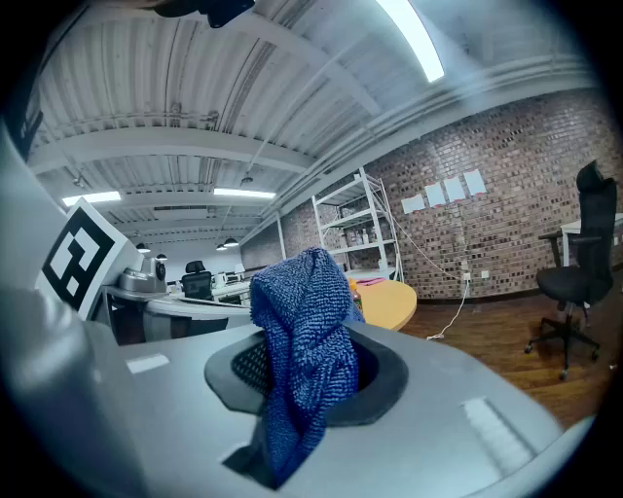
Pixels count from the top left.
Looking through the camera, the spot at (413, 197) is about 177.1cm away.
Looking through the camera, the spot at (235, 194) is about 242.2cm away.
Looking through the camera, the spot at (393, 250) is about 208.1cm away.
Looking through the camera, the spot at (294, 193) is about 333.0cm away.
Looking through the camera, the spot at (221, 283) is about 227.3cm away.
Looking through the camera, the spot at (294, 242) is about 396.2cm away.
